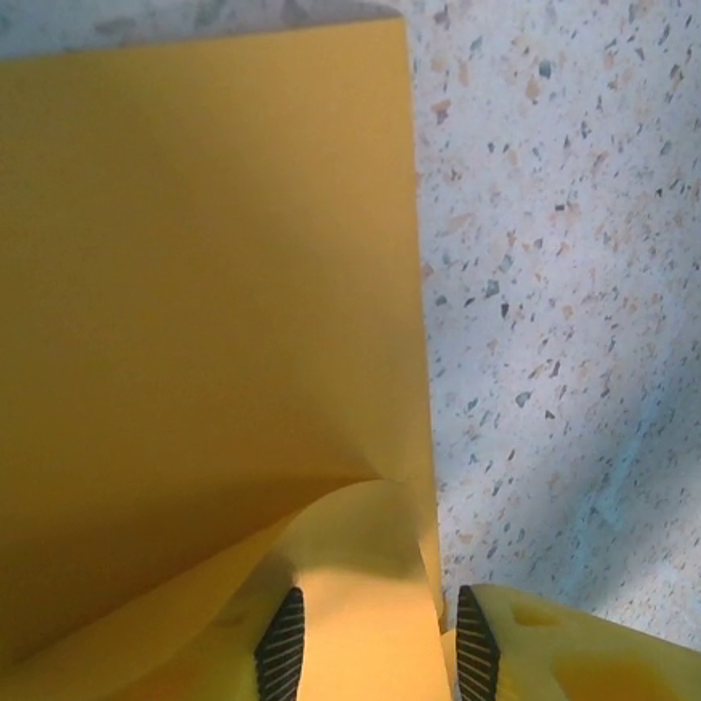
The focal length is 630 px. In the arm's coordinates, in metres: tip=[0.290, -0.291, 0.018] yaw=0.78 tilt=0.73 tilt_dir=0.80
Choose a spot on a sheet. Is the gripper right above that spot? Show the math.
Sheet: at (127, 321)
Where the gripper would land: (349, 590)
Offset right in the image ≈ -0.025 m
Offset up in the image ≈ 0.050 m
Image right, in the arm's axes = (cos(yaw), sin(yaw)) = (cos(0.78), sin(0.78)) = (0.711, 0.703)
Image up, in the arm's axes = (-sin(yaw), cos(yaw)) = (-0.703, 0.711)
Move = offset right · image right + offset up · image up = -0.025 · (0.711, 0.703) + 0.050 · (-0.703, 0.711) = (-0.053, 0.018) m
Target = tip + move = (0.290, -0.291) + (-0.053, 0.018) = (0.237, -0.273) m
Distance to move = √((-0.053)² + 0.018²) = 0.056 m
Lined up (within 0.02 m)? 0.056 ≥ 0.02, so no
